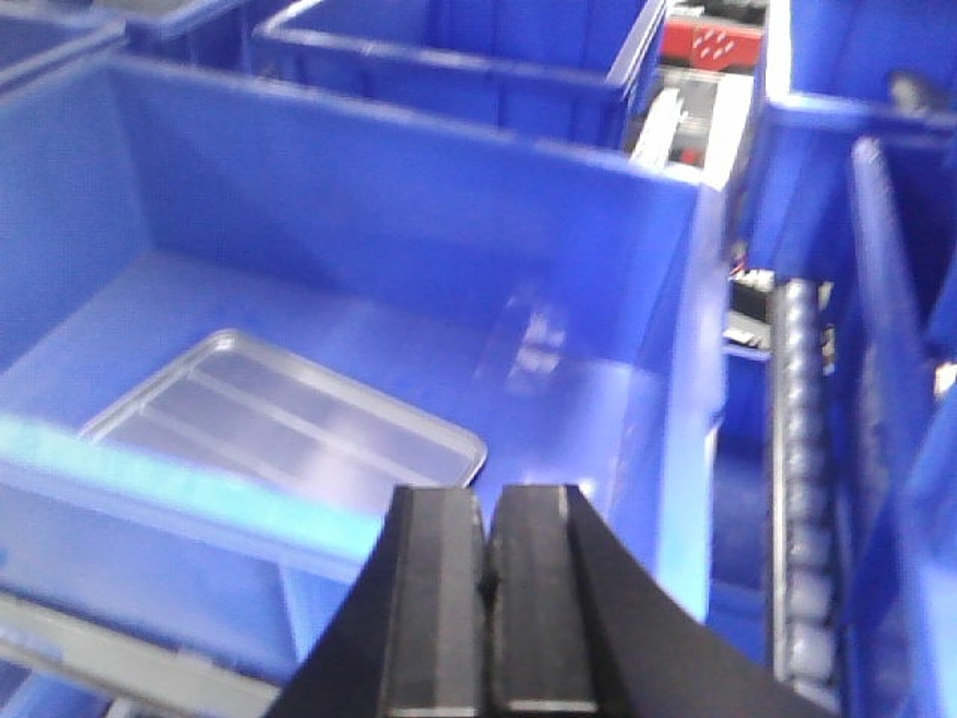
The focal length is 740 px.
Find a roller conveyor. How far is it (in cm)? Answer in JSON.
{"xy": [800, 492], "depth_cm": 49.9}
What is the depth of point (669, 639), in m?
0.079
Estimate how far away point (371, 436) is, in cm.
49.4
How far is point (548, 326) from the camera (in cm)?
57.2
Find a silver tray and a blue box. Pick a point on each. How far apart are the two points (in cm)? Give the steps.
Silver tray: pixel (284, 427), depth ≈ 49.7 cm
Blue box: pixel (449, 165), depth ≈ 51.9 cm
Gap in the image plane ≈ 21.2 cm
Depth gap = 51.9 − 49.7 = 2.2 cm
Straight-line distance = √(gap in the image plane² + depth gap²) = √(21.2² + 2.2²) = 21.3 cm
